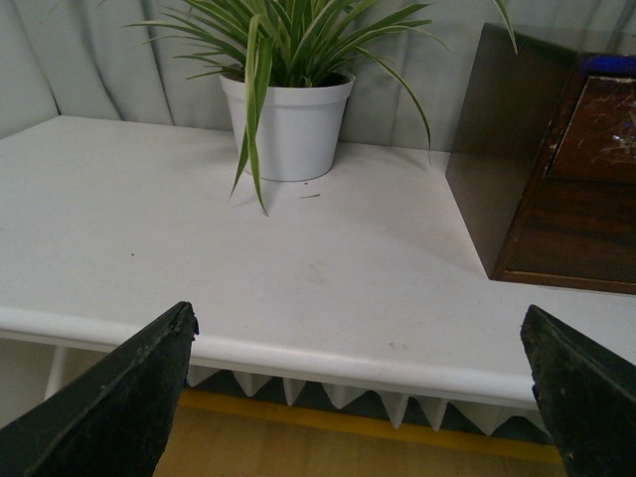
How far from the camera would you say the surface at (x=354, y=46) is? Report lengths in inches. roughly 20.6 inches
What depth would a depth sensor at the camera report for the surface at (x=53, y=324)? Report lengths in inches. roughly 13.0 inches
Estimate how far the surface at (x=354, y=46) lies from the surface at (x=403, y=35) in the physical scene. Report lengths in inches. roughly 4.3 inches
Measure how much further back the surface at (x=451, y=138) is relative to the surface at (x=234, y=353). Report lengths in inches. roughly 14.3 inches
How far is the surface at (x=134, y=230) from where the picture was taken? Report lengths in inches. roughly 17.8 inches
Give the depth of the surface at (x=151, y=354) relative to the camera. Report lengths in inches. roughly 3.1 inches
